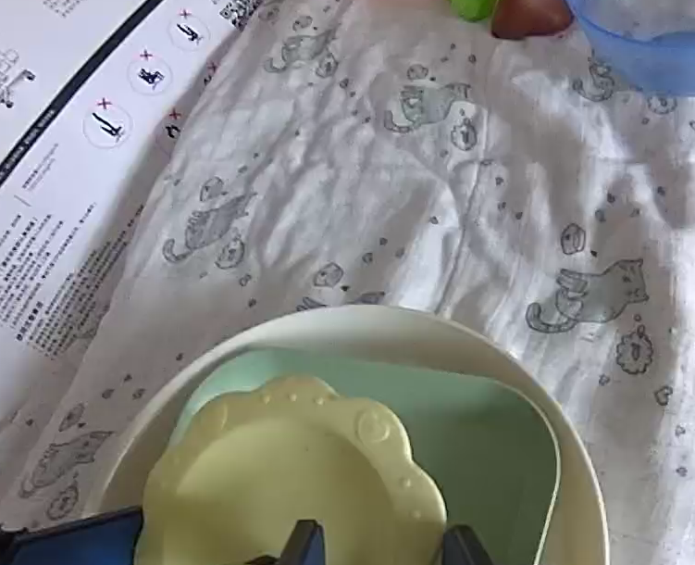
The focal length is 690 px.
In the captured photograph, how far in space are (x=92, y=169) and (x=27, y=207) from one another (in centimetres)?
4.7

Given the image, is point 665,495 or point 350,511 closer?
point 350,511

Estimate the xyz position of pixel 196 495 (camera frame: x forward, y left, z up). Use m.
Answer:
(0.178, 0.041, -0.057)

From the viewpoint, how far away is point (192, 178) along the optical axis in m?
0.368

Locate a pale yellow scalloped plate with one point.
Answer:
[261, 495]

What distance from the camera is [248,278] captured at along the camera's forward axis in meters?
0.309

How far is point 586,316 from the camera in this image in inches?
9.41

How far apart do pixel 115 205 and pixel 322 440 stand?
0.935 feet

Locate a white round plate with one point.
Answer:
(577, 487)

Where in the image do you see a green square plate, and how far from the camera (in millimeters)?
[474,432], 214 millimeters

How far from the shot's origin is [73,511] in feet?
0.897

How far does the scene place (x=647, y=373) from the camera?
0.216 m

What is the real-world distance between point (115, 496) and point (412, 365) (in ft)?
0.414

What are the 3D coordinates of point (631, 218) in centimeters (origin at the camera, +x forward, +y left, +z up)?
(25.4, -11.0, 2.7)

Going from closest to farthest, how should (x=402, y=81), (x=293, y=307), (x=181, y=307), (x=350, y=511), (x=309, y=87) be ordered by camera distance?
(x=350, y=511) → (x=293, y=307) → (x=181, y=307) → (x=402, y=81) → (x=309, y=87)

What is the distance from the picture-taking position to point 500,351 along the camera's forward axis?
0.719ft

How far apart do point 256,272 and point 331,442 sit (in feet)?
0.493

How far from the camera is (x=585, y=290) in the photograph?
245 mm

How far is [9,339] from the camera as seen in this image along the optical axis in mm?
361

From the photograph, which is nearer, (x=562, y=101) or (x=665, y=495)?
(x=665, y=495)
